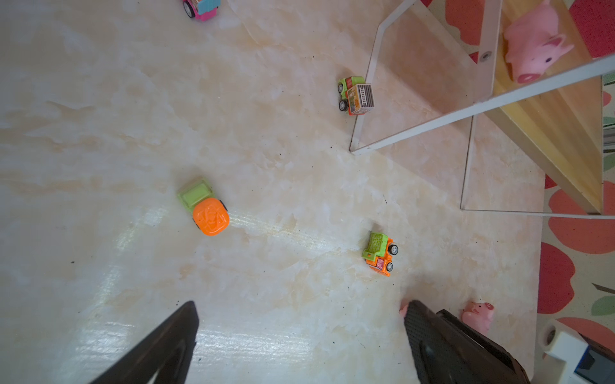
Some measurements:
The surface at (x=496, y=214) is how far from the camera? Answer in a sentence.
The range from the camera to the surface at (x=496, y=214) is 48.2 cm.
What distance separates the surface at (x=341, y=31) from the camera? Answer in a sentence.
In camera coordinates, the surface at (x=341, y=31) has a depth of 30.6 cm.
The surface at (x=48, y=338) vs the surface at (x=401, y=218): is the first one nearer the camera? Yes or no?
Yes.
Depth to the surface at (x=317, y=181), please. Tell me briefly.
The depth at the surface at (x=317, y=181) is 27.5 cm.
